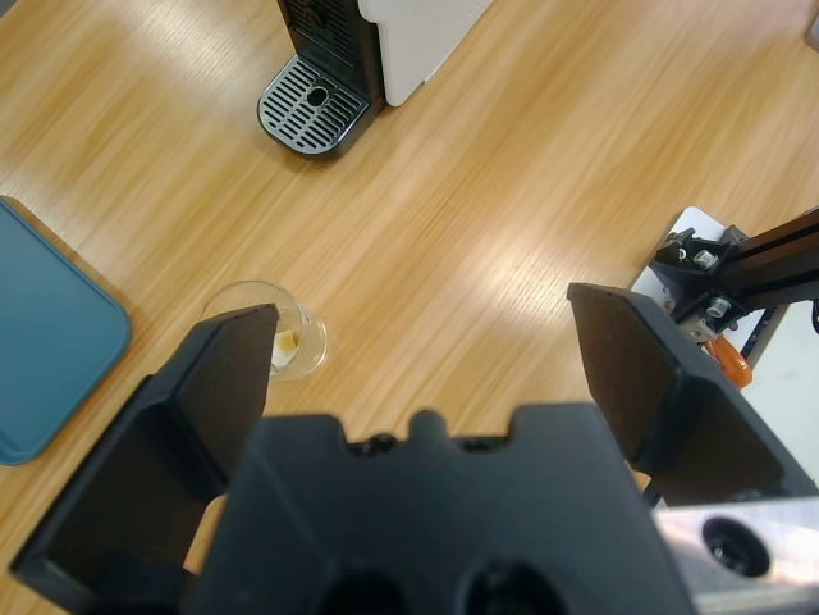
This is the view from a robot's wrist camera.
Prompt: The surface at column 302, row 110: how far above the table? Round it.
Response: 1 inch

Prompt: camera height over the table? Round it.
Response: 13 inches

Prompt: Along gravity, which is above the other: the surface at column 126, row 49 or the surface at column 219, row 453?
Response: The surface at column 219, row 453

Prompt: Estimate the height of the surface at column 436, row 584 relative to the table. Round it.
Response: 12 inches

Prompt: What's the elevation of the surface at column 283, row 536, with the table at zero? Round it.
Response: 11 inches

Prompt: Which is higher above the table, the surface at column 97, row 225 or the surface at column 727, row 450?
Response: The surface at column 727, row 450

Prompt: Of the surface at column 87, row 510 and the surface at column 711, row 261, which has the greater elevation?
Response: The surface at column 87, row 510

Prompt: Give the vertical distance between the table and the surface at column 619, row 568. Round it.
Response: 12 inches

